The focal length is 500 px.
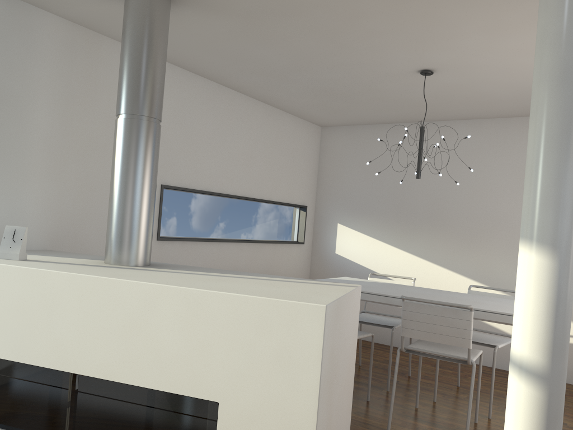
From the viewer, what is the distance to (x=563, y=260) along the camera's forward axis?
1358 millimetres

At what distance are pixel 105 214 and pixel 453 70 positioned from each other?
8.07ft

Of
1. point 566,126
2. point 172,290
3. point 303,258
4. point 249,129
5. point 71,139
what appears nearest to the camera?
point 566,126

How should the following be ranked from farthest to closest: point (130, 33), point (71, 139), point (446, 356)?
1. point (71, 139)
2. point (446, 356)
3. point (130, 33)

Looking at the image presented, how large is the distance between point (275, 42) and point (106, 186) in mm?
1407

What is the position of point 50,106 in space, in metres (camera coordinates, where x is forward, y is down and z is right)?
(2.86, -0.70, -1.37)

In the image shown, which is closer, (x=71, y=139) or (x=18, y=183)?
(x=18, y=183)

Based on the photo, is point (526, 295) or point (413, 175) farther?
point (413, 175)

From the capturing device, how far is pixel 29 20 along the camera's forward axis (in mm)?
2734

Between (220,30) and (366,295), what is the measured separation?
181 centimetres

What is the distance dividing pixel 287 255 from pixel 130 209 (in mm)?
2805

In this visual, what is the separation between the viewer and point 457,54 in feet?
9.72

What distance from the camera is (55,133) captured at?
2.91 meters

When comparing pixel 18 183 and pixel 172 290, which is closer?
pixel 172 290

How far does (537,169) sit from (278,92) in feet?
9.90

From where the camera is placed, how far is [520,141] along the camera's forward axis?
4299 millimetres

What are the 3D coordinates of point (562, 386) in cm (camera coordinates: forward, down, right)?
(137, 44, 76)

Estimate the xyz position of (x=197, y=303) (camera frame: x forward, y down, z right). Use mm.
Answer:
(1785, 270, -319)

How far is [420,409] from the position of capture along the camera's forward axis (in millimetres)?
3163

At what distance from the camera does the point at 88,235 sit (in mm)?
3128

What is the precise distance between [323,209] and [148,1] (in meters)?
3.30

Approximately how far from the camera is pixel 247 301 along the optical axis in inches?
68.0

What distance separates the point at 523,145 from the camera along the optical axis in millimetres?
4287
